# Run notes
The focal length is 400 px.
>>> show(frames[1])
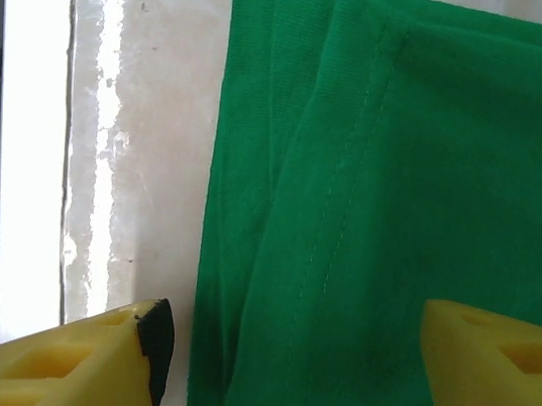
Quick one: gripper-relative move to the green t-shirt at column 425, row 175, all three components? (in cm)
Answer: 3.5 centimetres right / 2.4 centimetres up / 2.7 centimetres forward
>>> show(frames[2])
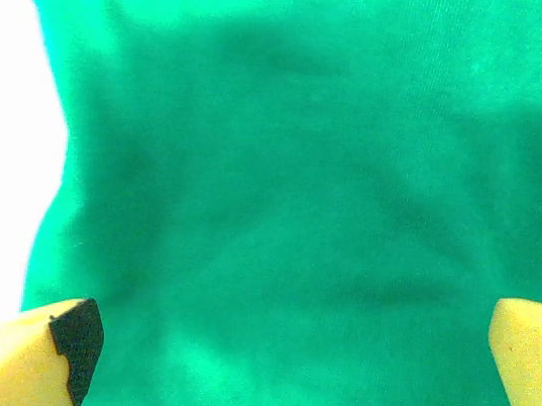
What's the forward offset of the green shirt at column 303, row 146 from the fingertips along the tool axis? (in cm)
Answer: 6.0 centimetres
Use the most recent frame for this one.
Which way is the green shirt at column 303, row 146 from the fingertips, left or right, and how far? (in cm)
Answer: 0.3 centimetres right
